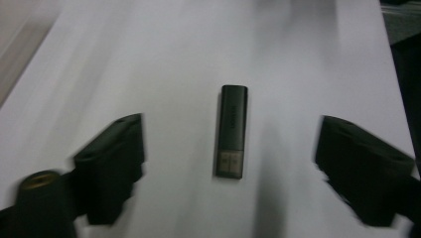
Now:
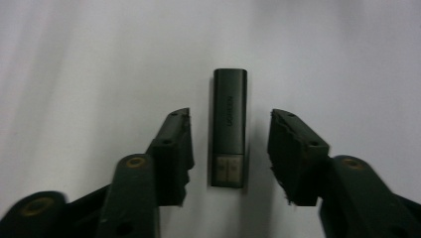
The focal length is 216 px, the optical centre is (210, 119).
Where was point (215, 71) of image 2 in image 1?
[223, 87]
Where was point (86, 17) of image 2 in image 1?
[124, 44]
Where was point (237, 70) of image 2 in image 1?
[240, 87]
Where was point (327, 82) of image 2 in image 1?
[311, 100]
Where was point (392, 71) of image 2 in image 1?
[363, 94]
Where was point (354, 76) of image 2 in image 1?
[333, 96]
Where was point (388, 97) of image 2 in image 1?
[361, 113]
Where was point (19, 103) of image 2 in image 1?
[65, 105]
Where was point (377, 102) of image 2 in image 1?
[352, 116]
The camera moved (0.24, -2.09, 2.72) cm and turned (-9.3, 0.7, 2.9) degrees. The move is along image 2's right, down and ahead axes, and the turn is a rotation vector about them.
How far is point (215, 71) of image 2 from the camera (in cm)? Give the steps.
Same point in image 1: (223, 87)
Lens distortion: small
Without the rotation = (223, 87) rotated by (9.3, -0.7, -2.9) degrees = (218, 49)
Disparity in y = 49 - 71 = -22 px
Pixels from centre = 49 - 119 = -70 px
Depth = (focal length × move down - pixels from centre × move ahead) / disparity = (216 × (-2.09) - (-70) × 2.72) / (-22) = (-451.44 - (-190.4)) / (-22) = -261.04 / (-22) = 11.9 cm
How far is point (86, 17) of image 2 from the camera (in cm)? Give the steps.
Same point in image 1: (124, 44)
Lens distortion: small
Without the rotation = (124, 44) rotated by (9.3, -0.7, -2.9) degrees = (110, 7)
Disparity in x = 110 - 86 = 24 px
Pixels from centre = 110 - 210 = -100 px
Depth = (focal length × move right - pixels from centre × move ahead) / disparity = (216 × 0.24 - (-100) × 2.72) / 24 = (51.84 - (-272)) / 24 = 323.84 / 24 = 13.5 cm
